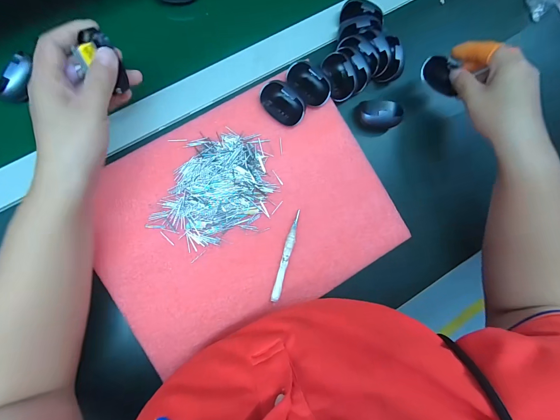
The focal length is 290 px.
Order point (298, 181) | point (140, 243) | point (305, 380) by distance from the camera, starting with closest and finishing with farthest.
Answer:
1. point (305, 380)
2. point (140, 243)
3. point (298, 181)

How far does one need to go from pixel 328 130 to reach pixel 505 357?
0.921 feet

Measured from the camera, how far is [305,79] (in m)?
0.364

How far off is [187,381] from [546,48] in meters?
0.647

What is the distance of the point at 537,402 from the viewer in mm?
157

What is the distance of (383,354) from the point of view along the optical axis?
19.9 centimetres

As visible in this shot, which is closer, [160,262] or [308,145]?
[160,262]

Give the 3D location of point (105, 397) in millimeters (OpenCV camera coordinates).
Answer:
(-201, 216, 323)

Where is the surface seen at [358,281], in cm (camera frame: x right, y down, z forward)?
(9.8, 9.0, 36.5)

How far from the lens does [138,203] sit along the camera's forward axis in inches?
12.89

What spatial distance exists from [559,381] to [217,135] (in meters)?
0.350

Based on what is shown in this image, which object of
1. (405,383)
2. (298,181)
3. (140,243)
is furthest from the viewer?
(298,181)

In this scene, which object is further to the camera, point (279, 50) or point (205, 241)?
point (279, 50)

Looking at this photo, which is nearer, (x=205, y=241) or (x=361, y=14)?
(x=205, y=241)

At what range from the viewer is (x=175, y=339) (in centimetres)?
32.2

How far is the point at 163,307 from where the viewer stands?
322 millimetres

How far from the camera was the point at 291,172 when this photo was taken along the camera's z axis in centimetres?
36.1

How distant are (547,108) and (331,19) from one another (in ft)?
1.238

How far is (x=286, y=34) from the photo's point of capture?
38.5cm

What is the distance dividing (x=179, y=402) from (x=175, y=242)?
0.547 ft

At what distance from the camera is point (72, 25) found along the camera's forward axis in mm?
249

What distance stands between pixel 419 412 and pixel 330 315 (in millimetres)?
91

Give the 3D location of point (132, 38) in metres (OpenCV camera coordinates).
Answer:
(-0.174, -0.201, 0.340)
